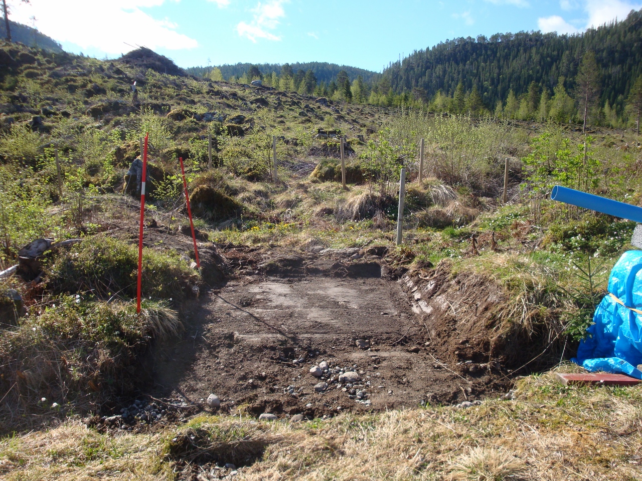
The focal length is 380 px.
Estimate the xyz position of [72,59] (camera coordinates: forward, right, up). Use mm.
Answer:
(31578, -20621, 15003)

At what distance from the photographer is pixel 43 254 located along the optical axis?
15.4 feet

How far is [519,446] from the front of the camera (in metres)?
2.51

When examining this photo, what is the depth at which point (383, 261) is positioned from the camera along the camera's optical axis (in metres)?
7.10

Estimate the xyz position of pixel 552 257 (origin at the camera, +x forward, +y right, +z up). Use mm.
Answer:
(5066, 3088, -224)

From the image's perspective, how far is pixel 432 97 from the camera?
230 feet

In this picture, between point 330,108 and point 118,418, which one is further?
point 330,108

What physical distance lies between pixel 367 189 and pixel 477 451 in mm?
9142

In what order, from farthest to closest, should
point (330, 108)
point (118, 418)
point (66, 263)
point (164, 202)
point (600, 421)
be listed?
point (330, 108) > point (164, 202) > point (66, 263) > point (118, 418) > point (600, 421)

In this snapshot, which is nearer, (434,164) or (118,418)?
(118,418)

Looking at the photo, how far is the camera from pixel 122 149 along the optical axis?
14586 millimetres

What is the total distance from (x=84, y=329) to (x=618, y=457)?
4482 millimetres

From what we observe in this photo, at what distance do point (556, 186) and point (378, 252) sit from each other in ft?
17.9

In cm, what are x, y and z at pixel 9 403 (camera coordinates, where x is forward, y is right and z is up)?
(320, -262, -137)

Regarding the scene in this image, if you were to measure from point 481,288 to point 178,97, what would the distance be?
28906mm

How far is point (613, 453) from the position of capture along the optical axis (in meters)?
2.36

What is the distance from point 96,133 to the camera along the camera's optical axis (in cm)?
1596

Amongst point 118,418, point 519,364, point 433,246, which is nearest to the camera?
point 118,418

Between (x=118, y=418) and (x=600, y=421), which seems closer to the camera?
(x=600, y=421)

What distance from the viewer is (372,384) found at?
12.1ft

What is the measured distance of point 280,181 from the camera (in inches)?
548

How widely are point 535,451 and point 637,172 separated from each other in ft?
28.9

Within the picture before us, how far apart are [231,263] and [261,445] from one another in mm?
4748
